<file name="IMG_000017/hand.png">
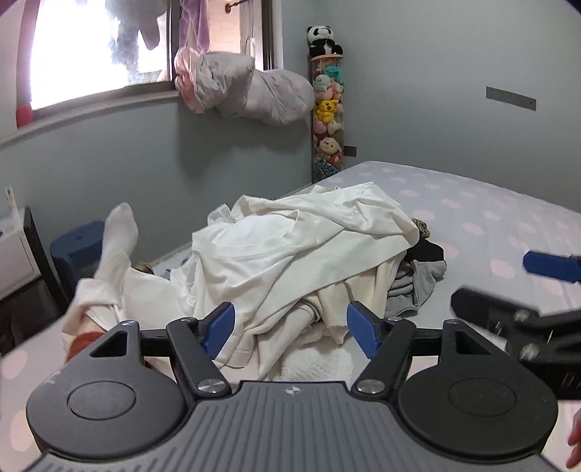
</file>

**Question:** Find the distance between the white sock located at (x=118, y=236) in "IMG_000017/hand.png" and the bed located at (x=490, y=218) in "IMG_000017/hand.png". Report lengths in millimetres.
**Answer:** 1026

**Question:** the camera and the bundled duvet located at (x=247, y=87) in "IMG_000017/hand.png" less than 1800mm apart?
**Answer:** Yes.

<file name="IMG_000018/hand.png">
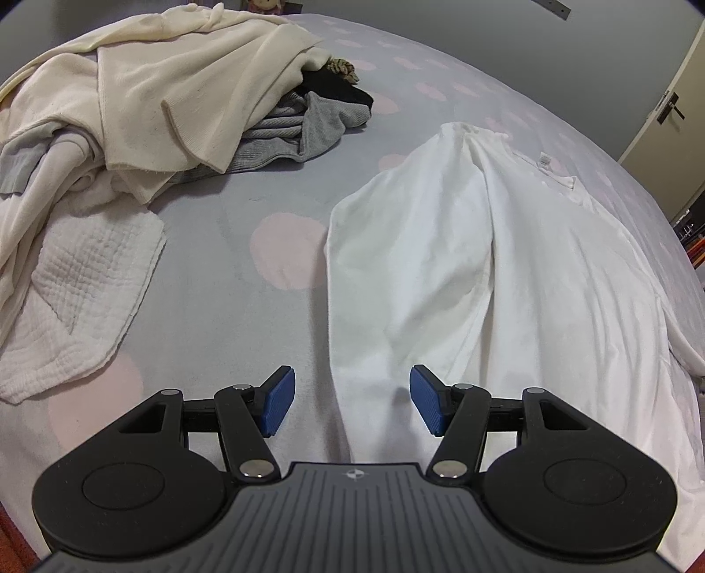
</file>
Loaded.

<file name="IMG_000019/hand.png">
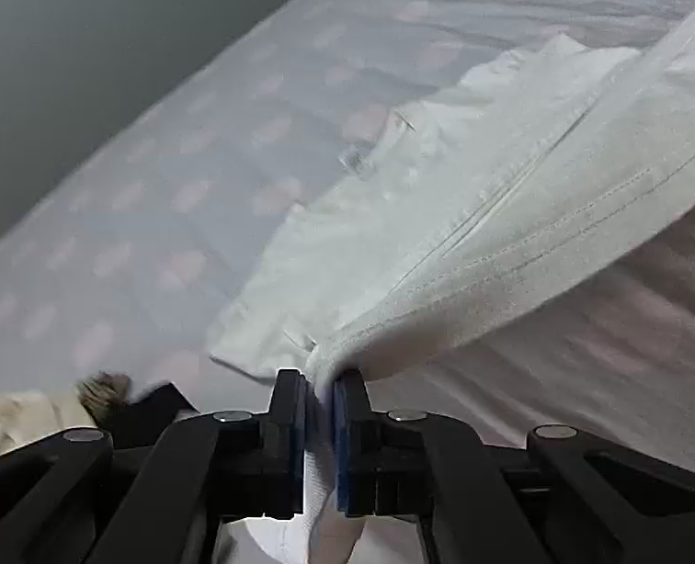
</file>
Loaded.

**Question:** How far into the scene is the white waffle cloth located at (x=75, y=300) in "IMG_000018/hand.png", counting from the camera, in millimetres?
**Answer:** 155

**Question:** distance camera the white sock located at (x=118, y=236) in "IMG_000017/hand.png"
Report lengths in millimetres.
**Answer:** 458

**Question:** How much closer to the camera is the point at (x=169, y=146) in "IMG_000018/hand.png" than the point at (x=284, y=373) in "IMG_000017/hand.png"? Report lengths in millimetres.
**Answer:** 81

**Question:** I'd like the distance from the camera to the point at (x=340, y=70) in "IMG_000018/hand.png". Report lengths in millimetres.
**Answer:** 415

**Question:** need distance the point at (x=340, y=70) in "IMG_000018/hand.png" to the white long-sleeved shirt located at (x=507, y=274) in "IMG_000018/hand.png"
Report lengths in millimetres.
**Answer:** 380

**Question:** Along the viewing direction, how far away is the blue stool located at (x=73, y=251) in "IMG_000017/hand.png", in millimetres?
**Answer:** 682

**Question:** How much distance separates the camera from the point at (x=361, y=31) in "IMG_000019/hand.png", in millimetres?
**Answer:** 1077

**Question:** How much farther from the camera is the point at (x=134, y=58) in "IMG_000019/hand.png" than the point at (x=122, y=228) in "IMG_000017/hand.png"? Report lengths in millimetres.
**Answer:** 1502

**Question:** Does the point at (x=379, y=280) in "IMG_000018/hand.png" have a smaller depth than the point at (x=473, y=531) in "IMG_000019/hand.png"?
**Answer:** No.

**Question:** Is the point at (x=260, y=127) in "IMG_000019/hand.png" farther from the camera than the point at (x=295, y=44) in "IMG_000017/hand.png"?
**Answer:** No.

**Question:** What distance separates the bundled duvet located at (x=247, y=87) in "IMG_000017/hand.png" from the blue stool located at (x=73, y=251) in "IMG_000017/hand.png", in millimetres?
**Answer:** 1103

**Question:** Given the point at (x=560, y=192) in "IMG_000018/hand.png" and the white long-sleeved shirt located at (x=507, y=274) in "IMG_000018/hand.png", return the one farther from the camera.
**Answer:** point at (x=560, y=192) in "IMG_000018/hand.png"

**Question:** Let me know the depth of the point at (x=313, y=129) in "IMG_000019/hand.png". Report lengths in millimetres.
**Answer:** 910

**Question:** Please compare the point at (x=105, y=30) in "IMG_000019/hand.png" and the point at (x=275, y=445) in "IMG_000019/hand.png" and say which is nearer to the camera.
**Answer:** point at (x=275, y=445) in "IMG_000019/hand.png"

